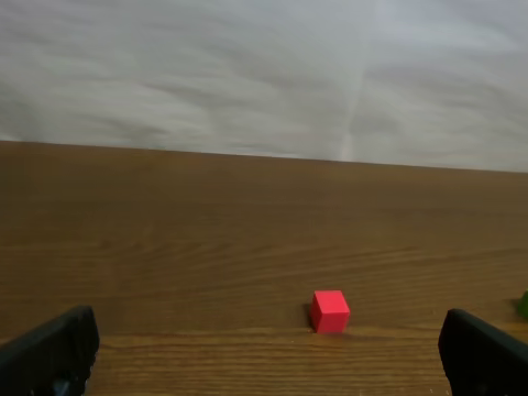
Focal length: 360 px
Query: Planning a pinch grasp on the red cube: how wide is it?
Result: About 35mm.
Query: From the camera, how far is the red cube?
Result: About 312mm.
